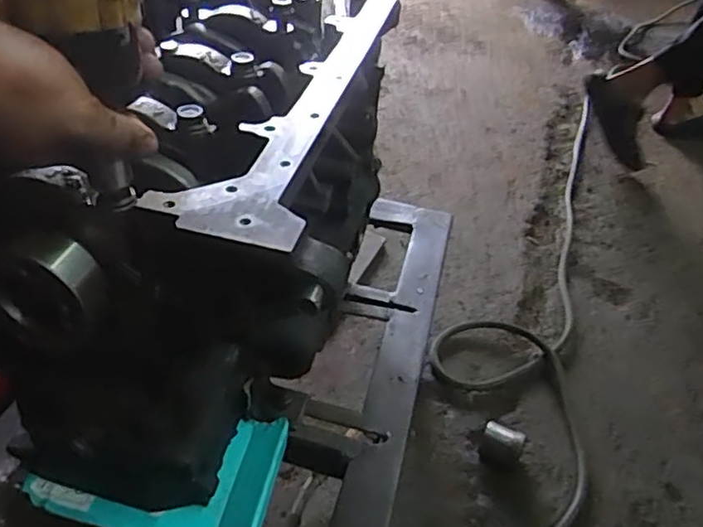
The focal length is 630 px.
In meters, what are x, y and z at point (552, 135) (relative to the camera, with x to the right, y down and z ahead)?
(0.578, -0.370, 1.858)

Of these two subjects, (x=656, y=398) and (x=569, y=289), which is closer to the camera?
(x=656, y=398)

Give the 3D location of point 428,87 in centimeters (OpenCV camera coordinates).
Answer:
(24.2, -56.0, 201.5)

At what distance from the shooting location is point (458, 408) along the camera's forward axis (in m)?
1.053

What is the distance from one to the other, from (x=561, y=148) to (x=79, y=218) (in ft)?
5.438

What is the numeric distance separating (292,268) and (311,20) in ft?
1.406

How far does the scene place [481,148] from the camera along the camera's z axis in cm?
177.9

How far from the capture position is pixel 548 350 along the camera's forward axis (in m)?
1.153

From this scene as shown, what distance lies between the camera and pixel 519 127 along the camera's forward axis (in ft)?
6.105

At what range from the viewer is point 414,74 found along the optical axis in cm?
205.5

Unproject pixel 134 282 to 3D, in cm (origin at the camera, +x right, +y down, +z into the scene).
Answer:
(-12.9, 1.1, 36.5)

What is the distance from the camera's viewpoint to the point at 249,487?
1.808ft

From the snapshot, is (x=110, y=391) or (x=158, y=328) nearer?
(x=158, y=328)

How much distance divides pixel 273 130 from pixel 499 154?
143.8cm

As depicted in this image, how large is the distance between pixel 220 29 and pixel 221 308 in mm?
331

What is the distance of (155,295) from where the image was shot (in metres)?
0.365

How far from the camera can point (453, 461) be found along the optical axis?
38.52 inches

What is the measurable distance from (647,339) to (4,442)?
1.146 metres

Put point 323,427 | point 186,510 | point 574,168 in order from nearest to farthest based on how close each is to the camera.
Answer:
1. point 186,510
2. point 323,427
3. point 574,168

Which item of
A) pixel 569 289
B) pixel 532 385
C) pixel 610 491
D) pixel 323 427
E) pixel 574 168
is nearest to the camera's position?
pixel 323 427

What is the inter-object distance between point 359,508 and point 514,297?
2.598 feet

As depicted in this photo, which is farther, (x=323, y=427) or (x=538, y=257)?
(x=538, y=257)

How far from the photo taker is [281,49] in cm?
58.5
